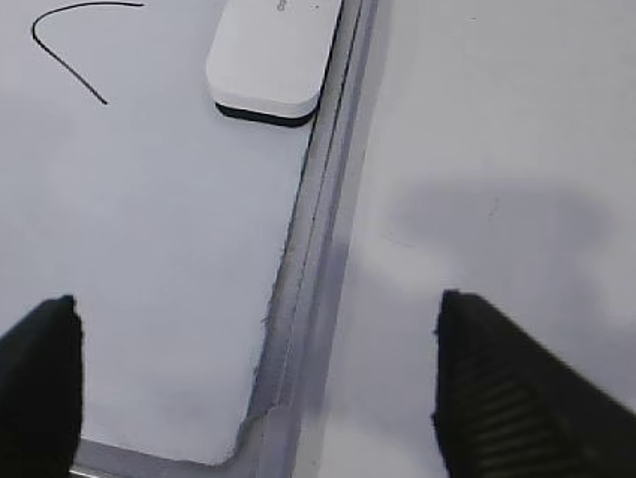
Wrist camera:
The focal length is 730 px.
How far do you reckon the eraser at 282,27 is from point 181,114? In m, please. 0.080 m
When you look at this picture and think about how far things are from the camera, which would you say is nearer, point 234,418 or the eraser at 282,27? point 234,418
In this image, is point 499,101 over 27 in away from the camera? no
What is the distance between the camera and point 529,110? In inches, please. 17.2 in
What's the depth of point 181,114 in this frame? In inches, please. 15.9 in
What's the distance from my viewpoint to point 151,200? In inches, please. 14.6 in
